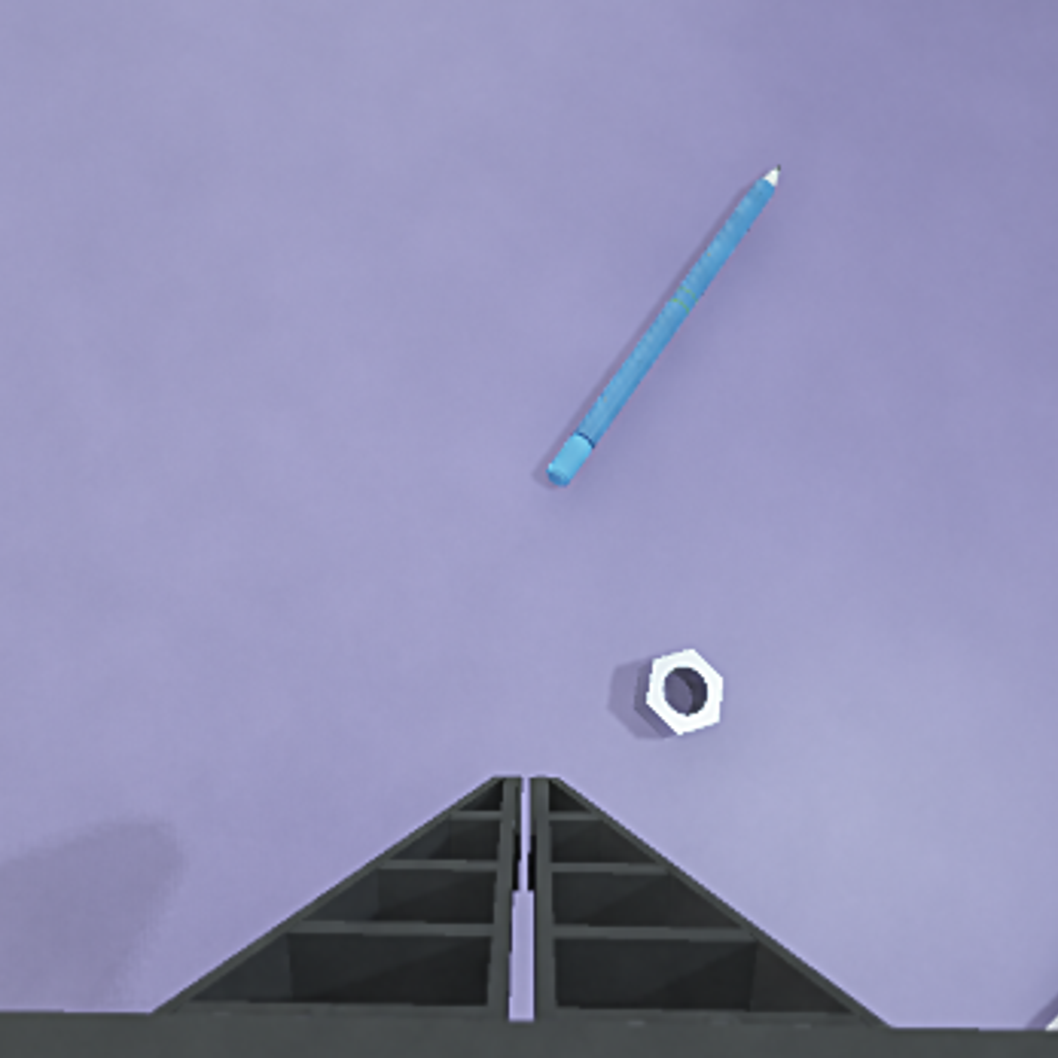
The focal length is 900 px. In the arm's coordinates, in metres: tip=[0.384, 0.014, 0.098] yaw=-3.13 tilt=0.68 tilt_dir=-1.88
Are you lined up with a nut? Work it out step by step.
Nut: pixel (696, 684)
Where the gripper would land, going straight down: (440, 821)
Gap right in the image ~ 0.064 m
Gap up in the image ~ 0.036 m
Image right, in the arm's axes = (cos(yaw), sin(yaw)) = (cos(-3.13), sin(-3.13)) = (-1.000, -0.012)
Image up, in the arm's axes = (-sin(yaw), cos(yaw)) = (0.012, -1.000)
Move = gap right * image right + gap up * image up = 0.064 * (-1.000, -0.012) + 0.036 * (0.012, -1.000) = (-0.064, -0.037) m
Goal = tip + move = (0.384, 0.014) + (-0.064, -0.037) = (0.320, -0.023) m
Length of the move = sqrt((-0.064)**2 + (-0.037)**2) = 0.074 m
Lined up (within 0.02 m)? 0.074 >= 0.02, so no
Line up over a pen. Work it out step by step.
Pen: pixel (660, 333)
Where the gripper would land, going straight down: (440, 821)
Gap right in the image ~ 0.057 m
Gap up in the image ~ 0.137 m
Image right, in the arm's axes = (cos(yaw), sin(yaw)) = (cos(-3.13), sin(-3.13)) = (-1.000, -0.012)
Image up, in the arm's axes = (-sin(yaw), cos(yaw)) = (0.012, -1.000)
Move = gap right * image right + gap up * image up = 0.057 * (-1.000, -0.012) + 0.137 * (0.012, -1.000) = (-0.055, -0.138) m
Goal = tip + move = (0.384, 0.014) + (-0.055, -0.138) = (0.329, -0.124) m
Length of the move = sqrt((-0.055)**2 + (-0.138)**2) = 0.149 m
Lined up already (within 0.02 m)? 0.149 >= 0.02, so no
